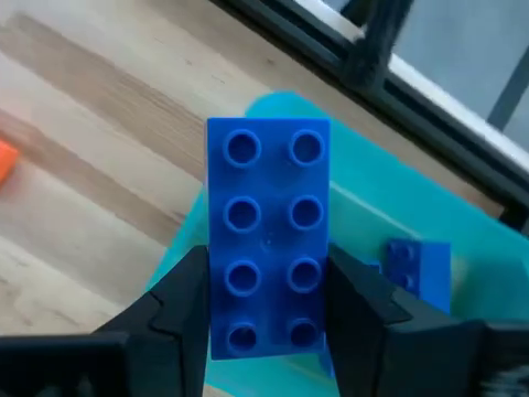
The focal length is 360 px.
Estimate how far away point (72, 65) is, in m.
0.21
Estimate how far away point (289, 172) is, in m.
0.09
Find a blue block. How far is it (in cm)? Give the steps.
Pixel: (266, 152)
Endpoints: (267, 119), (267, 355)
Apparent size = 355 - 119 = 236 px
True size ~ 6.1 cm
Depth = focal length * true size / apparent size = 360 * 6.1 / 236 = 9.3 cm
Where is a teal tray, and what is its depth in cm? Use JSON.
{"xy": [513, 279], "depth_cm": 20.5}
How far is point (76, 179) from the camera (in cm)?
21.2
